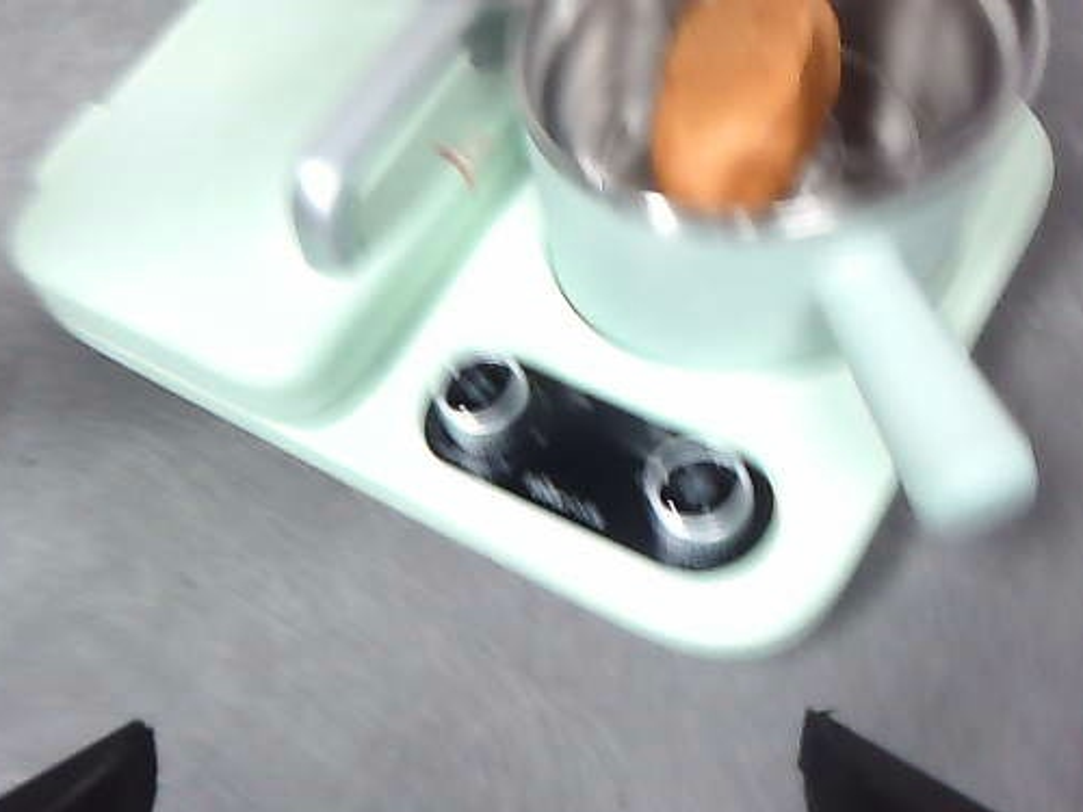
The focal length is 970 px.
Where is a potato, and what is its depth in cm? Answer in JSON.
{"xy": [746, 92], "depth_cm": 30.2}
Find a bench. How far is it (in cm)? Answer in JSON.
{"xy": [416, 715], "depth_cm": 37.5}
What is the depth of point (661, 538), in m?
0.326
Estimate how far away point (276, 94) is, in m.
0.401
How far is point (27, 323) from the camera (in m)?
0.495
